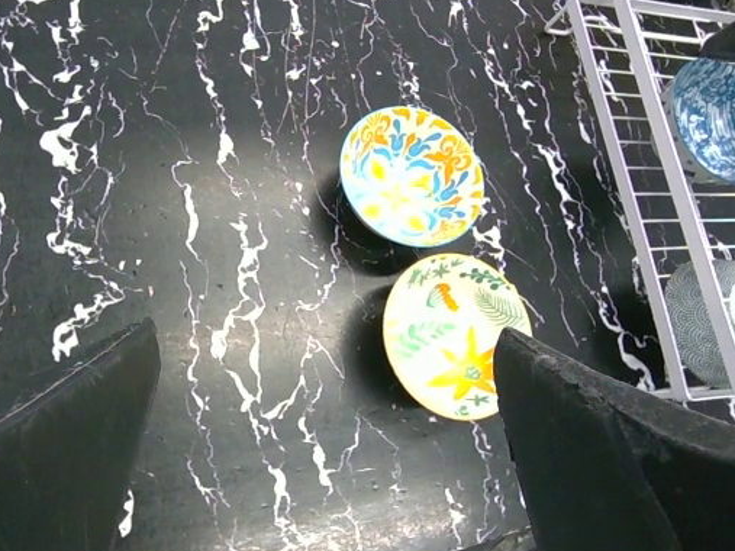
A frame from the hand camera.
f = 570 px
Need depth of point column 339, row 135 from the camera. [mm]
498mm
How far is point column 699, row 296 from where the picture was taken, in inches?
19.6in
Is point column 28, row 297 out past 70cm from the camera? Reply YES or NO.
NO
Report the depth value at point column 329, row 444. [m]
0.424m
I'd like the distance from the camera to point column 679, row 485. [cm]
7.7cm
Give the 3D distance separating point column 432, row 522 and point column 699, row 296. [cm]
29.4cm
